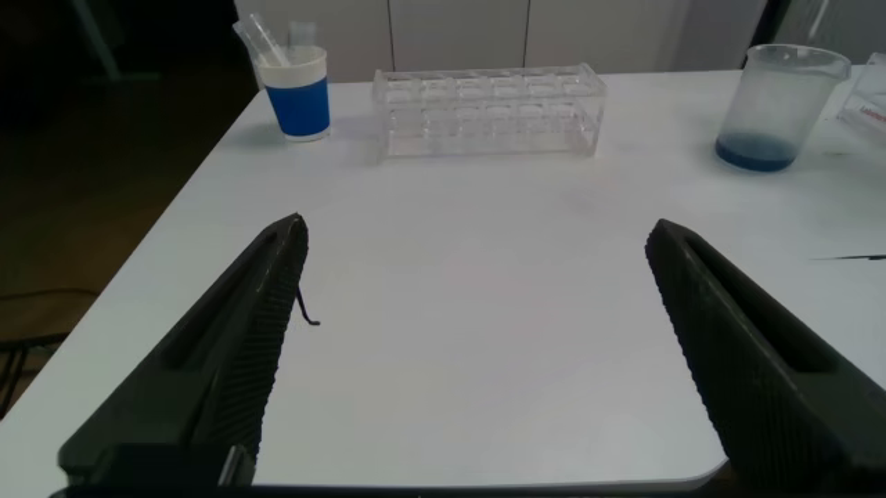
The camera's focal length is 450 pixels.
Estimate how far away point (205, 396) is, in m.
0.069
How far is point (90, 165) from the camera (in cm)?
211.2
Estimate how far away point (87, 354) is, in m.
0.303
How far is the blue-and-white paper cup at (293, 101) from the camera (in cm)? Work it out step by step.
Real size ≈ 10.4 cm
Edge pixels: (291, 49), (296, 140)
Size in pixels = sqrt((296 - 291)^2 + (140 - 49)^2) = 91 px
Distance = focal length * real size / size in pixels = 450 * 10.4 / 91 = 51.4 cm
